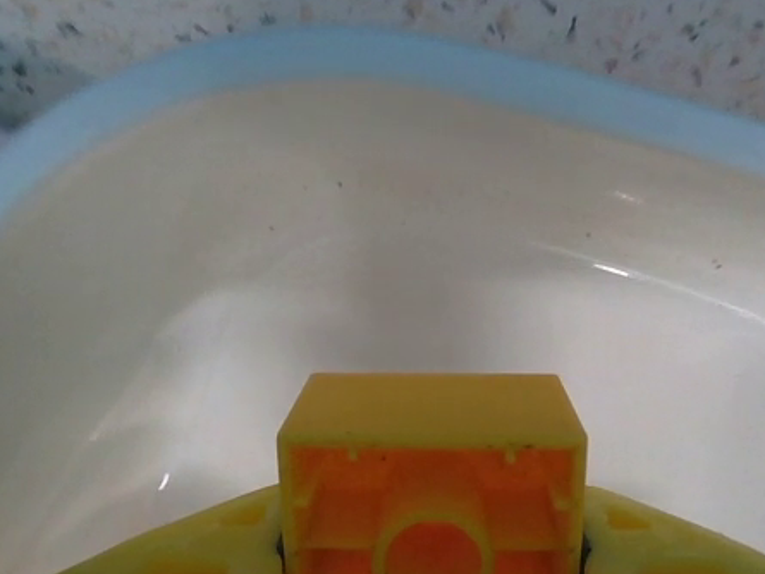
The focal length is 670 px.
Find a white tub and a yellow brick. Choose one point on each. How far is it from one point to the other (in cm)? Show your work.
White tub: at (392, 263), depth ≈ 12.8 cm
Yellow brick: at (430, 504), depth ≈ 6.7 cm
Offset in the image plane ≈ 2.6 cm
Depth offset = 12.8 − 6.7 = 6.1 cm
Straight-line distance = √(offset in the image plane² + depth offset²) = √(2.6² + 6.1²) = 6.6 cm
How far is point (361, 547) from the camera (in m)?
0.07
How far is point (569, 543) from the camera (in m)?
0.07
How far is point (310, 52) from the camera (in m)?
0.07
